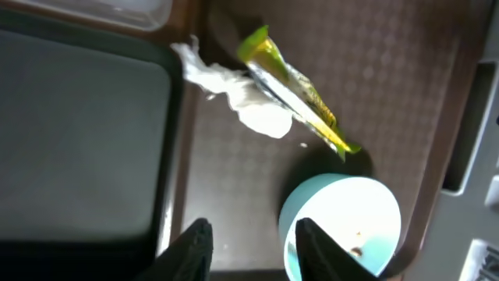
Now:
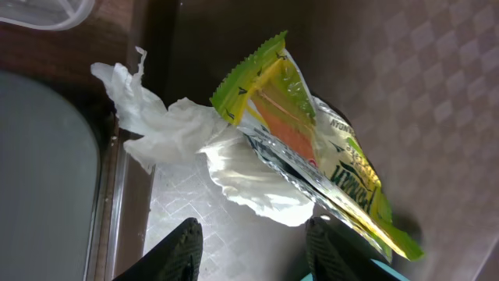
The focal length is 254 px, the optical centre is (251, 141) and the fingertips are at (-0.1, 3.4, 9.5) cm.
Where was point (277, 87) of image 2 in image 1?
[266, 52]
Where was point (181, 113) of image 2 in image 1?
[216, 68]
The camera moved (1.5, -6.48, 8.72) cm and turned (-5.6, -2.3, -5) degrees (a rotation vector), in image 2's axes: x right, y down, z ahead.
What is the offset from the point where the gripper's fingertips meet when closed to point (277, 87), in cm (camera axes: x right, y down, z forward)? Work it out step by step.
In image 1: (266, 52)
Lens distortion: small
With the camera's turn undone = (266, 52) rotated by (5.6, 2.3, 5) degrees = (286, 25)
Parallax in y = 25 - 87 = -62 px
Pixels from centre = 25 - 141 = -116 px
Depth = (focal length · move down - pixels from centre · move ahead) / parallax = (254 · (-6.48) - (-116) · 8.72) / (-62) = (-1645.92 - (-1011.52)) / (-62) = -634.4 / (-62) = 10.2 cm
Right of the camera = (x - centre x) · depth / focal length = (277 - 251) · 10.2 / 254 = 1.0 cm
Down from the camera = (y - centre y) · depth / focal length = (87 - 141) · 10.2 / 254 = -2.2 cm
Offset = (right, down, depth) - fingertips = (1.0, -2.2, 10.2) - (-0.1, 3.4, 9.5) = (1.1, -5.6, 0.7) cm
Between the fingers? no
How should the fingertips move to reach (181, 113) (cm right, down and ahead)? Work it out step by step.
In image 1: (216, 68)
Lens distortion: small
With the camera's turn undone = (216, 68) rotated by (5.6, 2.3, 5) degrees = (233, 38)
Parallax in y = 38 - 113 = -75 px
Pixels from centre = 38 - 141 = -103 px
Depth = (focal length · move down - pixels from centre · move ahead) / parallax = (254 · (-6.48) - (-103) · 8.72) / (-75) = (-1645.92 - (-898.16)) / (-75) = -747.76 / (-75) = 10.0 cm
Right of the camera = (x - centre x) · depth / focal length = (181 - 251) · 10.0 / 254 = -2.8 cm
Down from the camera = (y - centre y) · depth / focal length = (113 - 141) · 10.0 / 254 = -1.1 cm
Offset = (right, down, depth) - fingertips = (-2.8, -1.1, 10.0) - (-0.1, 3.4, 9.5) = (-2.7, -4.5, 0.5) cm
Between the fingers? no
